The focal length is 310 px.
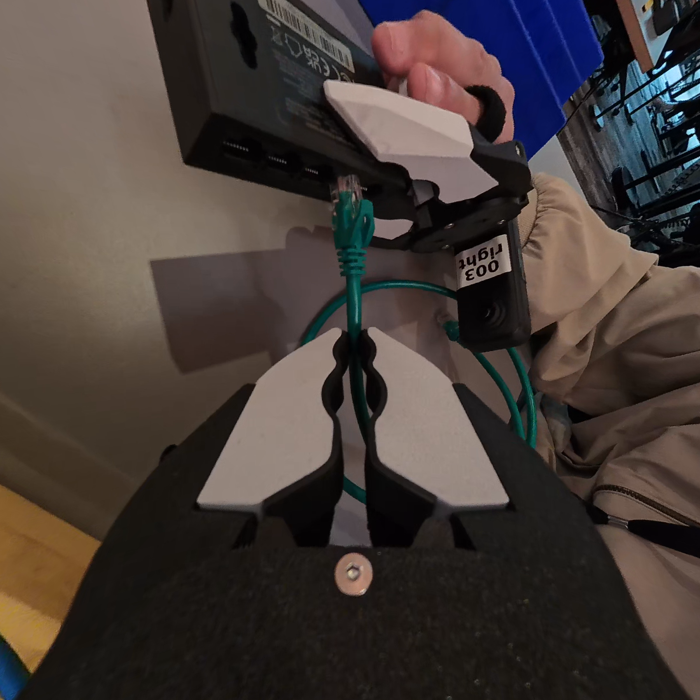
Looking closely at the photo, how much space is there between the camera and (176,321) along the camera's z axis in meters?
0.17

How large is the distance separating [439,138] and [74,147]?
179 millimetres

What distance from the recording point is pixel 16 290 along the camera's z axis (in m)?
0.14

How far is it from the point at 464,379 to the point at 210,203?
0.25m

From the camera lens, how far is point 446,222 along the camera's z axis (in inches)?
7.51

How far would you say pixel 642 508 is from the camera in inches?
11.91

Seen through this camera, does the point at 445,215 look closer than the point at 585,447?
Yes

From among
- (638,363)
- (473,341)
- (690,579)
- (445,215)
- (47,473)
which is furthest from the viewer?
(638,363)

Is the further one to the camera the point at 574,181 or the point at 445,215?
the point at 574,181

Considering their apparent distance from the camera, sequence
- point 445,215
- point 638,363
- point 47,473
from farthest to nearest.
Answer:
point 638,363 → point 445,215 → point 47,473

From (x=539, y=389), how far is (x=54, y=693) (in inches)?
17.95

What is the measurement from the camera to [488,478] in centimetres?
6.6

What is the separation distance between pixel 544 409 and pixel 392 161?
459 millimetres

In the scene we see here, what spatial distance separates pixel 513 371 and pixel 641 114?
5517mm

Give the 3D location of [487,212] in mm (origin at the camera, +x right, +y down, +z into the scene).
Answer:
(80, -80, 181)

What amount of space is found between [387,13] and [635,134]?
198.95 inches

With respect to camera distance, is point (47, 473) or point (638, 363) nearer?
point (47, 473)

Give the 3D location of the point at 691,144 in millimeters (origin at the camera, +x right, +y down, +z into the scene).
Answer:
(4000, -2394, 3594)

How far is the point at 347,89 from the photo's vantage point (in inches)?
4.04

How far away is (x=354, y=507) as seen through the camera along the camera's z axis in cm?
21.3

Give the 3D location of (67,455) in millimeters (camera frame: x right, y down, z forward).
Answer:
(-126, 48, 143)

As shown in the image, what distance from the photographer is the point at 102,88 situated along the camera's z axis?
176 millimetres

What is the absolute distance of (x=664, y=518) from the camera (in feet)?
0.96
